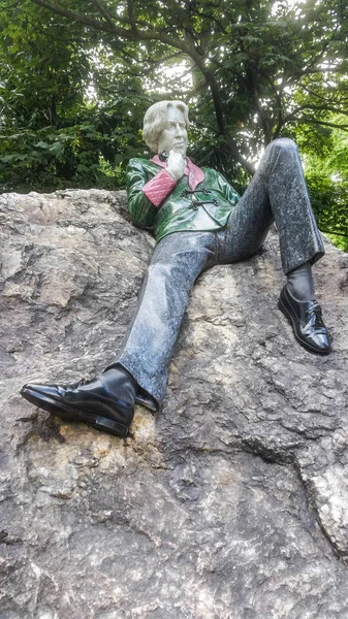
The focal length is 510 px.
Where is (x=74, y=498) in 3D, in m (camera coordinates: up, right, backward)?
(-0.63, -0.33, -1.70)

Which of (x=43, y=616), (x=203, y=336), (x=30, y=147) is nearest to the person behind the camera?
(x=43, y=616)

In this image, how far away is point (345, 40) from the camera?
5.00 m

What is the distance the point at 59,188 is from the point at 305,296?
3.32 metres

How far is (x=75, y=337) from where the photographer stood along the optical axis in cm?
255

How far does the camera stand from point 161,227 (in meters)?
3.10

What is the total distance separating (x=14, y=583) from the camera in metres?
1.48

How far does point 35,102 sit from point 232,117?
2184mm

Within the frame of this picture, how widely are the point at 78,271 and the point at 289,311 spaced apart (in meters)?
1.21

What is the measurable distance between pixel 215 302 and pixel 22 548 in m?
1.58

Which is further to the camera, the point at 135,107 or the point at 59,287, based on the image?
the point at 135,107

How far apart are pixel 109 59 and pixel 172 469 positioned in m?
5.85

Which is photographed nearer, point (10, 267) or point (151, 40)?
point (10, 267)

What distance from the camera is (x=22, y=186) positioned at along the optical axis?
5.02 m

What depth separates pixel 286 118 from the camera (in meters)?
5.82

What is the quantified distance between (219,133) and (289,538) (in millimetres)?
4802

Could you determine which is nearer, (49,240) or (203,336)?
(203,336)

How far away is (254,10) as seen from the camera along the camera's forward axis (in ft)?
16.7

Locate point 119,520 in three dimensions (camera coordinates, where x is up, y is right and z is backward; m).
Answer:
(-0.70, -0.18, -1.69)

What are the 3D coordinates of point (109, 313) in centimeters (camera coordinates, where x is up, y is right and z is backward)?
(-2, -35, -277)

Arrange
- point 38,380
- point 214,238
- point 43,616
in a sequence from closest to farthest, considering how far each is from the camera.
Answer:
point 43,616, point 38,380, point 214,238

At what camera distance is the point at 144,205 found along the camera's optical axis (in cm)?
323

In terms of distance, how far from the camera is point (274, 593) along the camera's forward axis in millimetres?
1552
